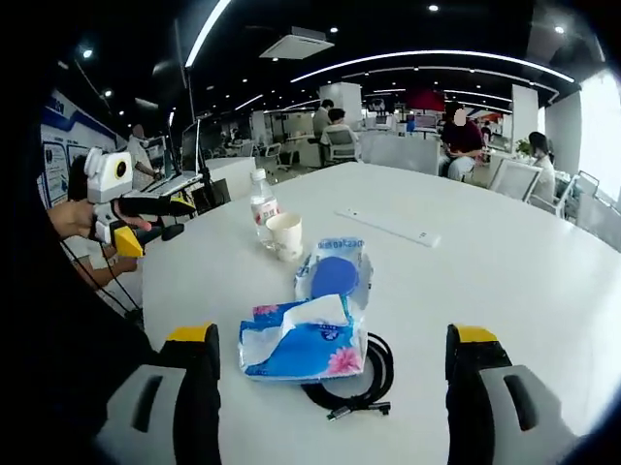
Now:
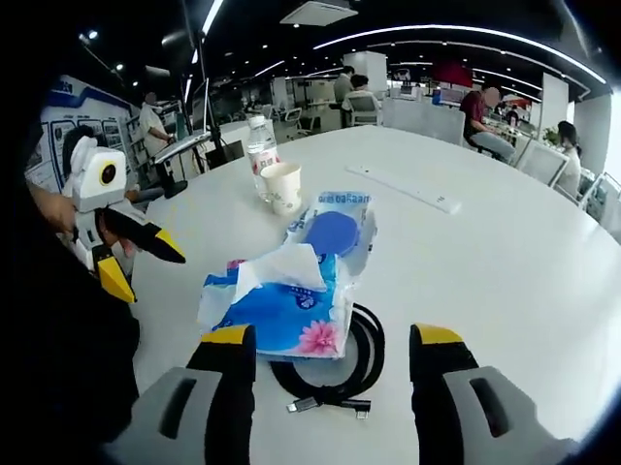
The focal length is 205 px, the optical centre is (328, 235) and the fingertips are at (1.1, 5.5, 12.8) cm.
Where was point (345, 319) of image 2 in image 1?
[360, 344]
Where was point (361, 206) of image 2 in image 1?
[356, 250]
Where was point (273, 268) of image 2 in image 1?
[305, 313]
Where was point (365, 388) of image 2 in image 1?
[383, 394]
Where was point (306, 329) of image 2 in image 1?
[332, 355]
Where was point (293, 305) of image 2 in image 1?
[320, 339]
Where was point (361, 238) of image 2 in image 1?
[360, 279]
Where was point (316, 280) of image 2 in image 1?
[340, 317]
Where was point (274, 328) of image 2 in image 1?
[305, 358]
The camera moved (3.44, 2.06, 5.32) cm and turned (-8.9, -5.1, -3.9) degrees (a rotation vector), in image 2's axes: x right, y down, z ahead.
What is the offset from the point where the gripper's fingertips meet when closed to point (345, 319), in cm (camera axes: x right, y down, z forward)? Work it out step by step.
Same point in image 1: (360, 344)
Lens distortion: too large to triangulate
Estimated depth ≈ 16.1 cm
Right of the camera ≈ 1.3 cm
Down from the camera ≈ 7.0 cm
Offset = (right, down, depth) − fingertips = (1.3, 7.0, 16.1) − (1.1, 5.5, 12.8) = (0.2, 1.5, 3.3) cm
Would closing now pinch that exact spot? no
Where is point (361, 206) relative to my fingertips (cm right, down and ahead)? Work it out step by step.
Same point in image 1: (356, 250)
Lens distortion: small
With the camera's turn undone = (356, 250) rotated by (8.9, 5.1, 3.9) degrees = (375, 221)
Disparity in y = 221 − 206 = 15 px
Pixels from centre = 221 − 235 = -14 px
Depth = (focal length × move down − pixels from centre × move ahead) / disparity = (205 × 2.06 − (-14) × 5.32) / 15 = (422.3 − (-74.48)) / 15 = 496.78 / 15 = 33.1 cm
Right of the camera = (x − centre x) × depth / focal length = (361 − 328) × 33.1 / 205 = 5.3 cm
Down from the camera = (y − centre y) × depth / focal length = (206 − 235) × 33.1 / 205 = -4.7 cm
Offset = (right, down, depth) − fingertips = (5.3, -4.7, 33.1) − (1.1, 5.5, 12.8) = (4.2, -10.2, 20.3) cm
Would closing now pinch that exact spot? no
